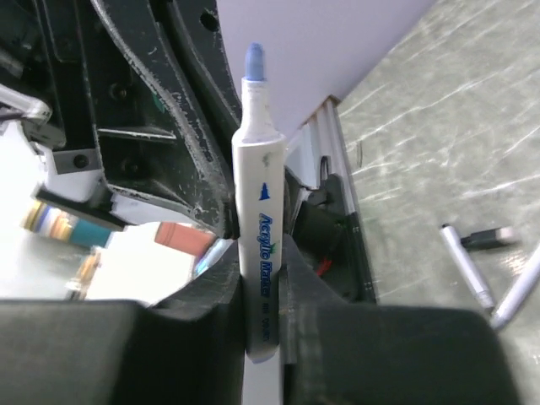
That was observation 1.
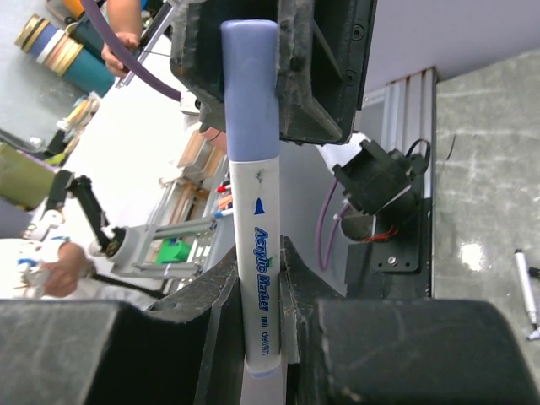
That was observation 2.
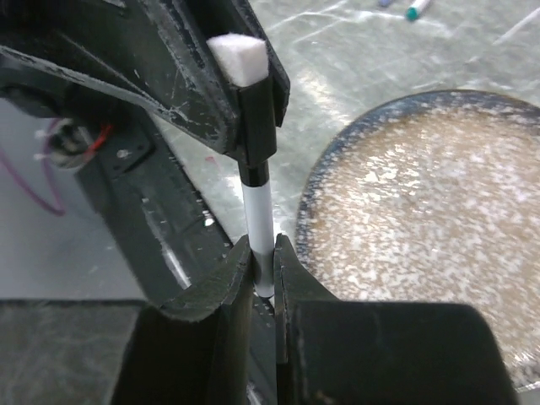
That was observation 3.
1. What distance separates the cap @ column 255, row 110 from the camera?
approx. 7.9 cm
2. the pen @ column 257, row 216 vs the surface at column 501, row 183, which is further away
the surface at column 501, row 183
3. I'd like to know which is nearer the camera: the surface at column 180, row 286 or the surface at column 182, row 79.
the surface at column 182, row 79
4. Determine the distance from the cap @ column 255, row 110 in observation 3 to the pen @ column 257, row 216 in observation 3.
approx. 4.3 cm
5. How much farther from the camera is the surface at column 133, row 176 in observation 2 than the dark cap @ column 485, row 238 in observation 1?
200.1 cm
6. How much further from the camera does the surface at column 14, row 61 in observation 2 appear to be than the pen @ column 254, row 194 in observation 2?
approx. 197.0 cm
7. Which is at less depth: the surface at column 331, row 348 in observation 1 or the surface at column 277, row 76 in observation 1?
the surface at column 331, row 348 in observation 1
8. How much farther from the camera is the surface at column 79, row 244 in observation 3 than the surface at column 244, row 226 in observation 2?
32.3 cm
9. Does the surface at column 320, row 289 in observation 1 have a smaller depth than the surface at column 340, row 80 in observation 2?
yes
